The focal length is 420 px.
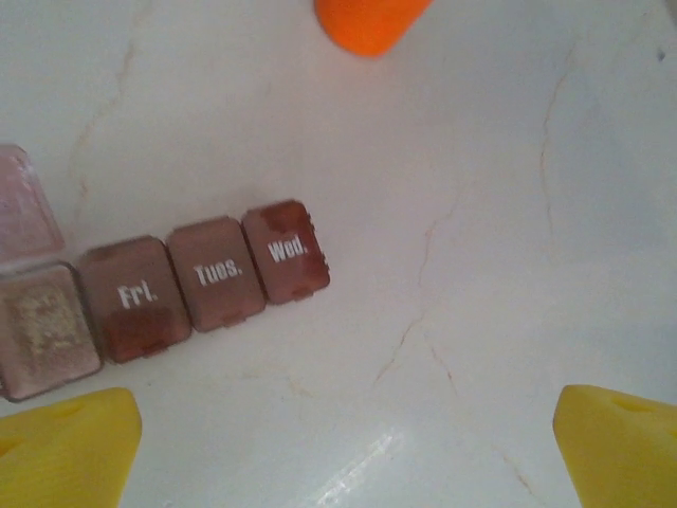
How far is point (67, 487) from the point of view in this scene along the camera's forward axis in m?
0.069

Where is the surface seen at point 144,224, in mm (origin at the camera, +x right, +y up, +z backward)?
(-78, 11, -165)

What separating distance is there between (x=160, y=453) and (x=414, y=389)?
0.115 meters

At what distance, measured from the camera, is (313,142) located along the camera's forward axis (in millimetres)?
206

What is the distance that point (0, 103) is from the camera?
0.496ft

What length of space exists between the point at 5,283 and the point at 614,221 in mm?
355

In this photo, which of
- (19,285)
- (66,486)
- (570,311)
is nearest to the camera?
(66,486)

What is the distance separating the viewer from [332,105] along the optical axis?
21.5 cm

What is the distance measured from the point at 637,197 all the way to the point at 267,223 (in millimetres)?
310

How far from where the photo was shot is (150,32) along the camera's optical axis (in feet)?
0.593

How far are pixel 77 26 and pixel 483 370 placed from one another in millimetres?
248

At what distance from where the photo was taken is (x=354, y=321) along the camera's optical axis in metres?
0.197

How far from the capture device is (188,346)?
0.537 ft

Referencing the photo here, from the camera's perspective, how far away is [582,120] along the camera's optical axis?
12.30 inches

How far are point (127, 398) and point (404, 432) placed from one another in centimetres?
14.1

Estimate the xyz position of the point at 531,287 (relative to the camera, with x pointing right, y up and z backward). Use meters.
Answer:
(0.117, -0.021, -0.253)

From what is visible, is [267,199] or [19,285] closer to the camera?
[19,285]

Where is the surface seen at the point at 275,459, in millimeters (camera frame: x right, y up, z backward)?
(-26, -85, -169)

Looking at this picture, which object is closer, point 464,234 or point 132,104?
point 132,104

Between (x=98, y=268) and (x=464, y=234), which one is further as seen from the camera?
(x=464, y=234)

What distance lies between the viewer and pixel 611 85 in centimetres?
34.2

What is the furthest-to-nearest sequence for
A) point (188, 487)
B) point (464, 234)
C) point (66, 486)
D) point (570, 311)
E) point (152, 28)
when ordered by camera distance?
point (570, 311) > point (464, 234) > point (152, 28) > point (188, 487) > point (66, 486)

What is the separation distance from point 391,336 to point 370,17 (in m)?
0.157
